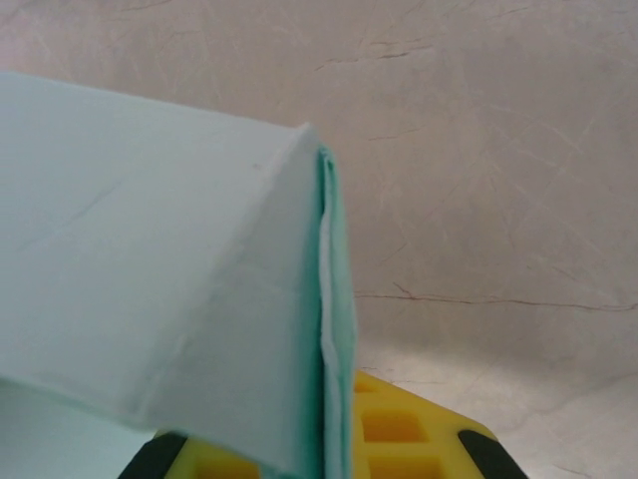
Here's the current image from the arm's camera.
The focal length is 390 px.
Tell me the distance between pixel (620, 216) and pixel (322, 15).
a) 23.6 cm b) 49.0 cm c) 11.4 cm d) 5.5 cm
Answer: c
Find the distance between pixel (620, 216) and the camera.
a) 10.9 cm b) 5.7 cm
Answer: a
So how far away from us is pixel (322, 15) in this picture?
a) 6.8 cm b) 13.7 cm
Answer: b
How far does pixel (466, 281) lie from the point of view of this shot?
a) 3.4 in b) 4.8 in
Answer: b
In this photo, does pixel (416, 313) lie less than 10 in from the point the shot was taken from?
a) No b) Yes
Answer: b
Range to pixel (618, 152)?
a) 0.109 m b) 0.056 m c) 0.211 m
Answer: a
